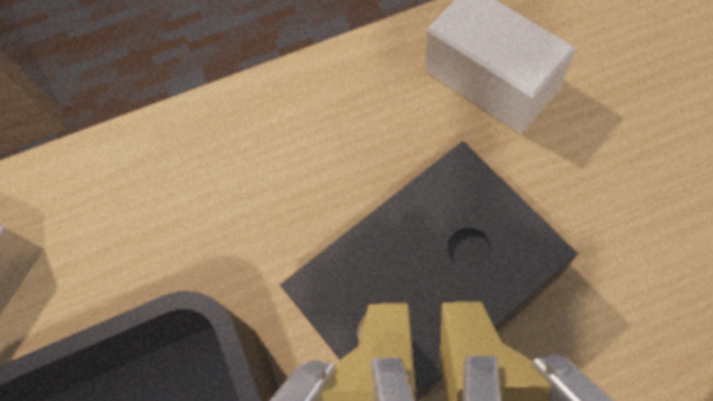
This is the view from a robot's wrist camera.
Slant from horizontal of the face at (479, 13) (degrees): 0
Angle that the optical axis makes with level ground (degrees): 65
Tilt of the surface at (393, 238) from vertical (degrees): 90
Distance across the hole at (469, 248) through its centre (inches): 0.7
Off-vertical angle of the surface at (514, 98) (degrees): 0
